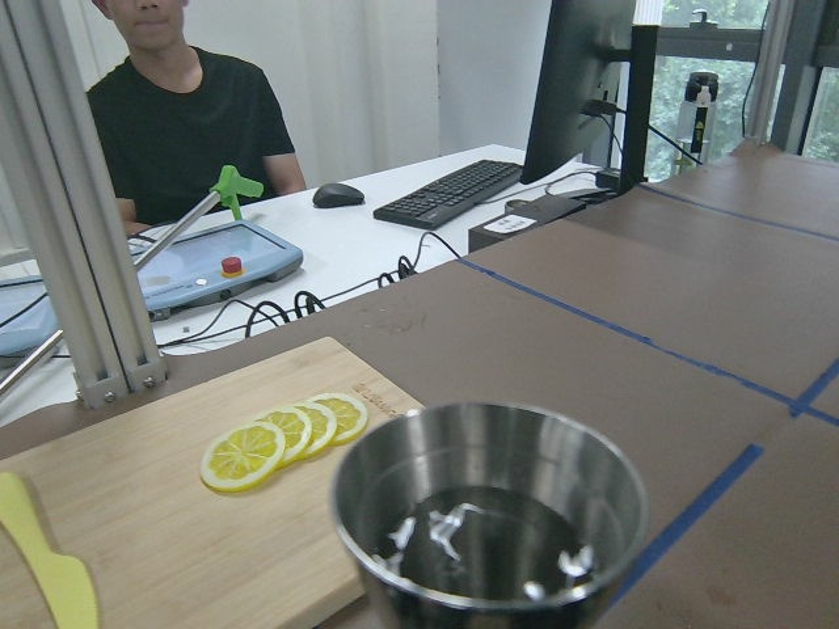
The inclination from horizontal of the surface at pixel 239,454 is 11 degrees.
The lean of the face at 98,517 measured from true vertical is 90 degrees.
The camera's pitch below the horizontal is 29 degrees.
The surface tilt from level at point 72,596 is 2 degrees.
